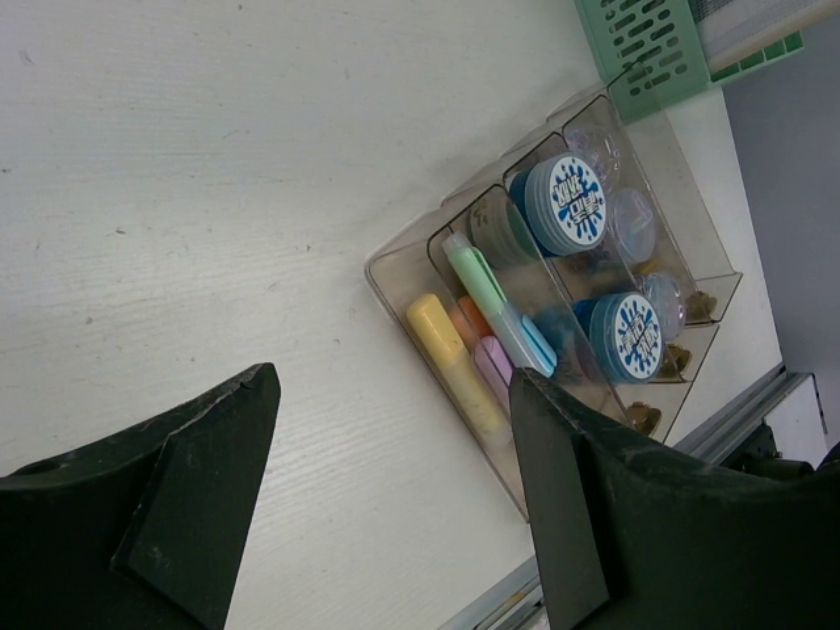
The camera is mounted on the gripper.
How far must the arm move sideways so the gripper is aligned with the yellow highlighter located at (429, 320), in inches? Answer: Around 0.6 in right.
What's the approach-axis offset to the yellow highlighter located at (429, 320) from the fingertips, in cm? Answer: Estimated 11.5 cm.
